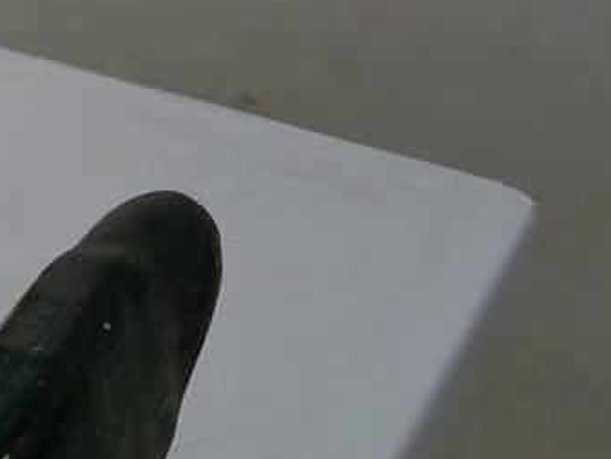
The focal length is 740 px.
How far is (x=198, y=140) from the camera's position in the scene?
39.2 cm

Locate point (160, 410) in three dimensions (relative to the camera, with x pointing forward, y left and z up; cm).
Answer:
(8.6, 1.6, -2.0)

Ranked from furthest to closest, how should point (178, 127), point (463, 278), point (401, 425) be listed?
point (178, 127) > point (463, 278) > point (401, 425)

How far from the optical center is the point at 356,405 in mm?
228

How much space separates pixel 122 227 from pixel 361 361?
165 millimetres

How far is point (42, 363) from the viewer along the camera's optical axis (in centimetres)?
6.6

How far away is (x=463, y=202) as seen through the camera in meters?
0.336

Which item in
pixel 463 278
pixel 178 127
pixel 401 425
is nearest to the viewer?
pixel 401 425

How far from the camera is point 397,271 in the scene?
28.9 cm

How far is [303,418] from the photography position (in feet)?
0.732

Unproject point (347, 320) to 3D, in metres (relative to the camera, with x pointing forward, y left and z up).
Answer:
(0.263, -0.015, -0.032)

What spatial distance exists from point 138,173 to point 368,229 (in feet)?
0.387

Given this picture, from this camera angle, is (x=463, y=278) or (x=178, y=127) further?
(x=178, y=127)

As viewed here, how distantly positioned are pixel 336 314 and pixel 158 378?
184 mm

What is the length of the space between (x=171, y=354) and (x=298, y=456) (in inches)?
5.26

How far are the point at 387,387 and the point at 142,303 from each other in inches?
6.58

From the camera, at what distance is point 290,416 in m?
0.224

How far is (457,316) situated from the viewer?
26.5 cm

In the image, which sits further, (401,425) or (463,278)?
(463,278)

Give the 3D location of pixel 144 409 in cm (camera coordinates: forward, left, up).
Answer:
(8.0, 1.6, -1.8)

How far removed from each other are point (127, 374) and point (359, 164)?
0.984 ft

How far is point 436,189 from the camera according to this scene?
34.6 centimetres
